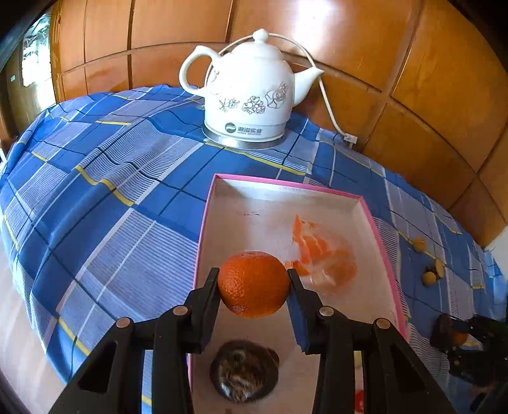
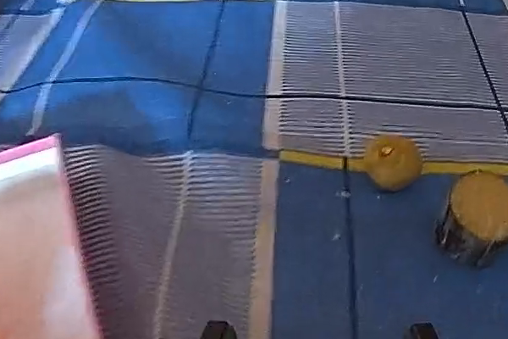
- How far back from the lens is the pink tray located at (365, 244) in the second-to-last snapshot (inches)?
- Close to 8.0 inches.
